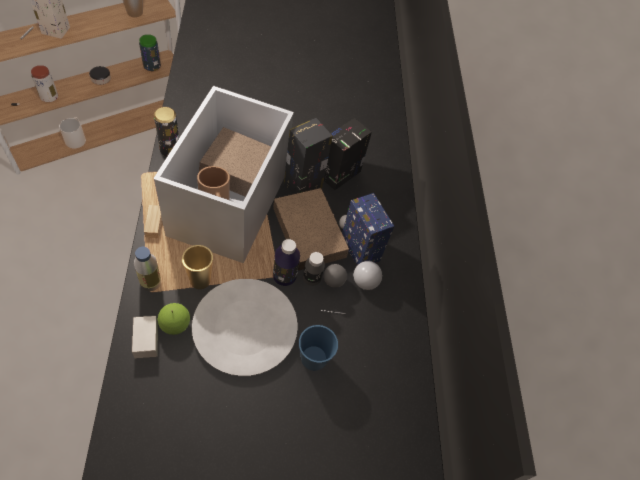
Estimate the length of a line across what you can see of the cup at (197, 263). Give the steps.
Actual size ≈ 9.9 cm
Edges: (197, 245), (197, 288)
Size in pixels = 288 − 245 = 43 px
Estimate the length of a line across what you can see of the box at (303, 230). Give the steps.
Actual size ≈ 13.4 cm
Edges: (285, 238), (334, 218)
Size in pixels = √((334 − 285)² + (238 − 218)²) = 53 px
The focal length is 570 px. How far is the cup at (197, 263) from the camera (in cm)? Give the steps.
Distance = focal length × actual size ÷ size in pixels = 570 × 9.9 ÷ 43 = 131.2 cm
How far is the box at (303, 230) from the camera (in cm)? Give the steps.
Distance = focal length × actual size ÷ size in pixels = 570 × 13.4 ÷ 53 = 144.1 cm
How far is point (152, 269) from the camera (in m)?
1.21
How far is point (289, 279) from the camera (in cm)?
129.8
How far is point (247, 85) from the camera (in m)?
1.66
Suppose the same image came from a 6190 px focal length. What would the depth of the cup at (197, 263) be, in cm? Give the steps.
Distance = focal length × actual size ÷ size in pixels = 6190 × 9.9 ÷ 43 = 1425.1 cm
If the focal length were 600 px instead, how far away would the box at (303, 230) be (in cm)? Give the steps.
Distance = focal length × actual size ÷ size in pixels = 600 × 13.4 ÷ 53 = 151.7 cm
